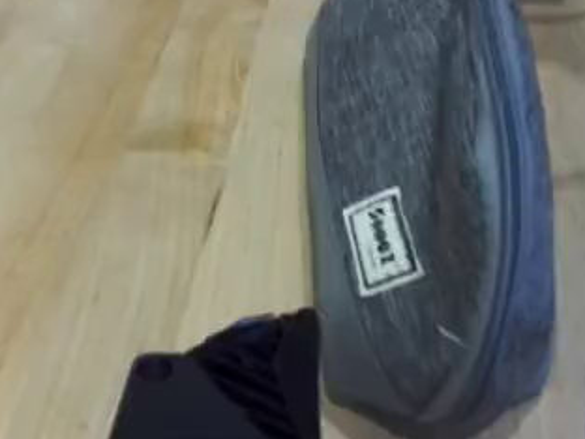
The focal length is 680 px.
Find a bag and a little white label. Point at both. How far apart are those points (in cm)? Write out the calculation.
Bag: pixel (430, 196), depth ≈ 19.1 cm
Little white label: pixel (389, 267), depth ≈ 20.7 cm
Offset across the image ≈ 2.2 cm
Depth offset = 20.7 - 19.1 = 1.6 cm
Straight-line distance = √(offset across the image² + depth offset²) = √(2.2² + 1.6²) = 2.7 cm
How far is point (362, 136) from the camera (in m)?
0.215
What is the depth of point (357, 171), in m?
0.216
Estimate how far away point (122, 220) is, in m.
0.276
